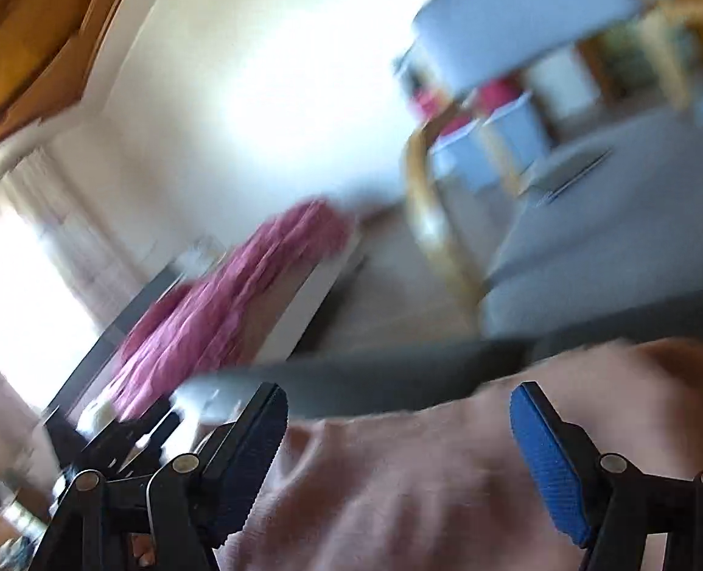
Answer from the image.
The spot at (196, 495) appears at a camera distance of 0.07 meters.
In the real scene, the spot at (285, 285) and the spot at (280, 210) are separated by 1.55 meters, point to point.
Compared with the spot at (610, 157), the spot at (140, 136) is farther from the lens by 2.49 meters.
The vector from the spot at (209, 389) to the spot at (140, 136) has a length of 3.29 meters.
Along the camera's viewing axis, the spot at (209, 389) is 0.70 meters out.
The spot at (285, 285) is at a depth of 1.63 meters.
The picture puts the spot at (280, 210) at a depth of 3.02 meters.
